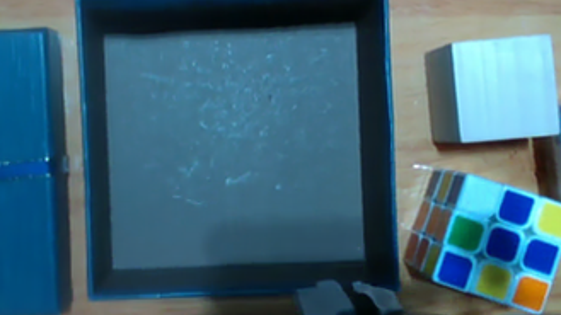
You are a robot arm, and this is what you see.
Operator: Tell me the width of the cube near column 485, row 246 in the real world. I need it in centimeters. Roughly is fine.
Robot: 7
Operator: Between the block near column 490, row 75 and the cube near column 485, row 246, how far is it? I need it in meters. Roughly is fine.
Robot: 0.08
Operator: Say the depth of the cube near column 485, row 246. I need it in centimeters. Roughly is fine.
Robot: 37
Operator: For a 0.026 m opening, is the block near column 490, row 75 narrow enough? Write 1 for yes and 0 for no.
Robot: 0
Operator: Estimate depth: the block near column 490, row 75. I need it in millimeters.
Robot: 379
